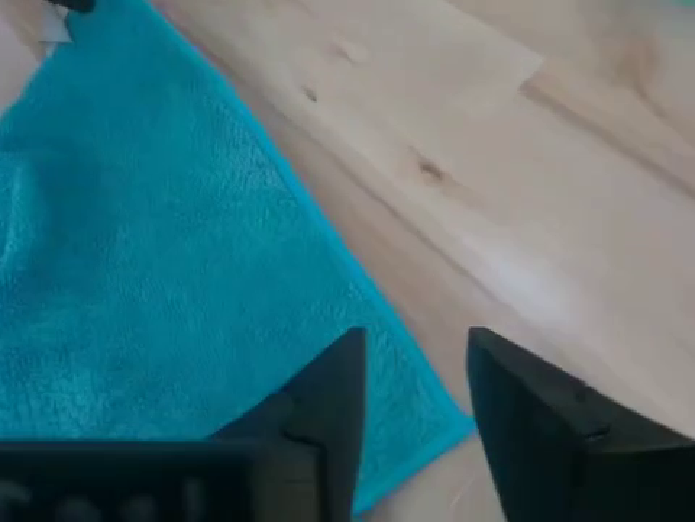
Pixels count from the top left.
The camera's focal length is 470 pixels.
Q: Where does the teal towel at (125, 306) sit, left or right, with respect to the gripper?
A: Easy: left.
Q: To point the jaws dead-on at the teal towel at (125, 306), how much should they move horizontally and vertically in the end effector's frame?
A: Move 12.2 cm to the left and 3.6 cm down.
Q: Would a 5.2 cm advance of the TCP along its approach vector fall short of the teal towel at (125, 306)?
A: yes
